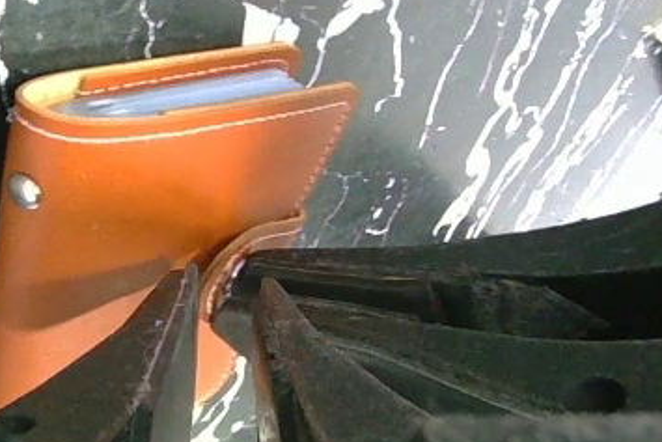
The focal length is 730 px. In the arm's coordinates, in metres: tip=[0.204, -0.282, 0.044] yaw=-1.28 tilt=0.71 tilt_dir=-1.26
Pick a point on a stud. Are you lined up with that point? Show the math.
Stud: pixel (28, 191)
Where the gripper would land if lowered vertically: (188, 249)
Gap right in the image ≈ -0.027 m
Gap up in the image ≈ 0.033 m
Image right, in the arm's axes = (cos(yaw), sin(yaw)) = (cos(-1.28), sin(-1.28)) = (0.287, -0.958)
Image up, in the arm's axes = (-sin(yaw), cos(yaw)) = (0.958, 0.287)
Move = gap right × image right + gap up × image up = -0.027 × (0.287, -0.958) + 0.033 × (0.958, 0.287) = (0.024, 0.035) m
New position = tip + move = (0.204, -0.282) + (0.024, 0.035) = (0.228, -0.247) m
Length of the move = √(0.024² + 0.035²) = 0.042 m
Lined up (within 0.02 m)? 0.042 ≥ 0.02, so no
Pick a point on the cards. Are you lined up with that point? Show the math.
Cards: pixel (189, 92)
Where the gripper would land if lowered vertically: (188, 249)
Gap right in the image ≈ 0.009 m
Gap up in the image ≈ 0.032 m
Image right, in the arm's axes = (cos(yaw), sin(yaw)) = (cos(-1.28), sin(-1.28)) = (0.287, -0.958)
Image up, in the arm's axes = (-sin(yaw), cos(yaw)) = (0.958, 0.287)
Move = gap right × image right + gap up × image up = 0.009 × (0.287, -0.958) + 0.032 × (0.958, 0.287) = (0.033, 0.001) m
New position = tip + move = (0.204, -0.282) + (0.033, 0.001) = (0.237, -0.281) m
Length of the move = √(0.033² + 0.001²) = 0.033 m
Lined up (within 0.02 m)? 0.033 ≥ 0.02, so no
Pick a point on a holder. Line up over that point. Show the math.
Holder: pixel (151, 185)
Where the gripper would land if lowered vertically: (188, 249)
Gap right in the image ≈ -0.006 m
Gap up in the image ≈ 0.025 m
Image right, in the arm's axes = (cos(yaw), sin(yaw)) = (cos(-1.28), sin(-1.28)) = (0.287, -0.958)
Image up, in the arm's axes = (-sin(yaw), cos(yaw)) = (0.958, 0.287)
Move = gap right × image right + gap up × image up = -0.006 × (0.287, -0.958) + 0.025 × (0.958, 0.287) = (0.022, 0.013) m
New position = tip + move = (0.204, -0.282) + (0.022, 0.013) = (0.226, -0.269) m
Length of the move = √(0.022² + 0.013²) = 0.026 m
Lined up before the move (within 0.02 m)? 0.026 ≥ 0.02, so no
